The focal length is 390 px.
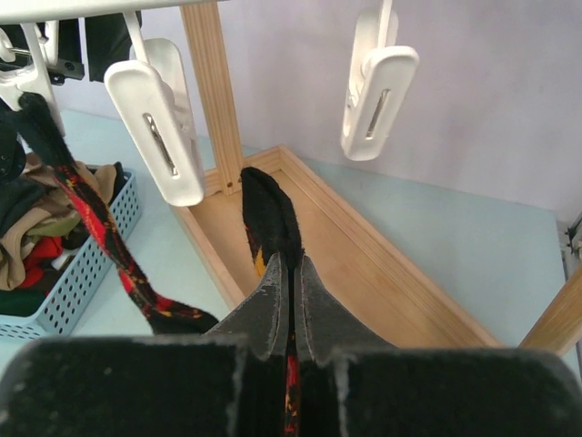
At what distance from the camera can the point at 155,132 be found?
13.5cm

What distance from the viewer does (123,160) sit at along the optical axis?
32.01 inches

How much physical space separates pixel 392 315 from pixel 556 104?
1.310ft

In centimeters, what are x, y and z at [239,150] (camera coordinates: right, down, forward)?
(-8.8, -11.6, 67.3)

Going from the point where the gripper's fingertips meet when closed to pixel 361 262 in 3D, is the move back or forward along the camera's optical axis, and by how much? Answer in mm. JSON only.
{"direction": "forward", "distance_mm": 452}

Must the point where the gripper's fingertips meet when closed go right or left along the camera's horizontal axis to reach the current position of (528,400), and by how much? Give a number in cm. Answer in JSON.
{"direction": "right", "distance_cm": 1.8}

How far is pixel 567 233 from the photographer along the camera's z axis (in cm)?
68.1

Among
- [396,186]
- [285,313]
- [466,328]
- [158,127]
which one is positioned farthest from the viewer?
[396,186]

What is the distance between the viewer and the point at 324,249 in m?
0.622

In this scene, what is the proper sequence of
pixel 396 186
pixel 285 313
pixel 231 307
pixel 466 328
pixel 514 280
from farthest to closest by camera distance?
pixel 396 186, pixel 514 280, pixel 231 307, pixel 466 328, pixel 285 313

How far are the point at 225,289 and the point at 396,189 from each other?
0.385 metres

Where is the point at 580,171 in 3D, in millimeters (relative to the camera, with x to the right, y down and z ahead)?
(472, -76, 626)

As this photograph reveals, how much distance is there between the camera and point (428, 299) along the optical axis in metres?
0.522

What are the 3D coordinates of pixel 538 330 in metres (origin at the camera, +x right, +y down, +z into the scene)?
(0.134, 0.060, 0.208)

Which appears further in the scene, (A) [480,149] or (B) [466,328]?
(A) [480,149]

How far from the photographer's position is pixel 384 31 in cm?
12.8

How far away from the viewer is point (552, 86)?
560 mm

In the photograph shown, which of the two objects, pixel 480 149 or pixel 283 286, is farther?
pixel 480 149

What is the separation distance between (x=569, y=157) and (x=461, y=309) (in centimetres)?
33.9

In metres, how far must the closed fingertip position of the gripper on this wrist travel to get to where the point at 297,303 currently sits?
0.054

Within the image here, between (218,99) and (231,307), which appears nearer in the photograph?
(231,307)

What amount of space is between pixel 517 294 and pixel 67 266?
25.06 inches

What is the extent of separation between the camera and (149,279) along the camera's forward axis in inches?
23.31

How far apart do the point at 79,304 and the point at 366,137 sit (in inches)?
20.52

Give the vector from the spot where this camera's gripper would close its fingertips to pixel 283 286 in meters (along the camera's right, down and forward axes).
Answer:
(-0.002, 0.002, -0.042)

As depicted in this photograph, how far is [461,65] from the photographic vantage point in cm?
58.6

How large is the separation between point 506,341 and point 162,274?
49.5 centimetres
